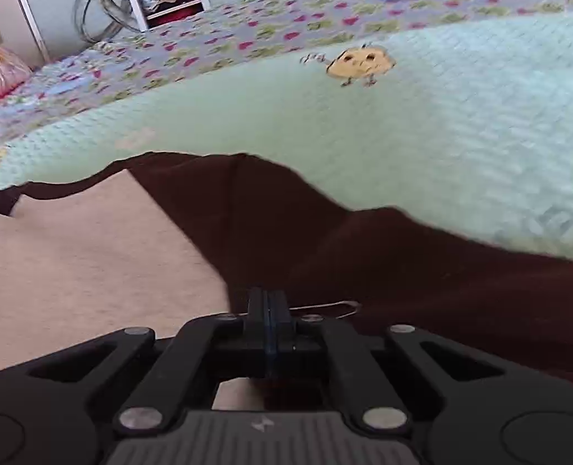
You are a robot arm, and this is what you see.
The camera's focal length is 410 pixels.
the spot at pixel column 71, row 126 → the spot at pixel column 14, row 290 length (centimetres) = 39.8
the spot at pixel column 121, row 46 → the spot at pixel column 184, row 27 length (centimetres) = 22.4
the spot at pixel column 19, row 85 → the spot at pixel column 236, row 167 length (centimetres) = 137.1
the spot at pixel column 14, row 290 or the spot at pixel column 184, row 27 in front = spot at pixel column 14, row 290
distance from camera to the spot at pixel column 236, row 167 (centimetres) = 24.1
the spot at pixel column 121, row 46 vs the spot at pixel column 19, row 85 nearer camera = spot at pixel column 121, row 46
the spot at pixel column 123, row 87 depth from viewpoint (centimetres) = 63.0
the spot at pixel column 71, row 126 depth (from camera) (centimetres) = 54.0
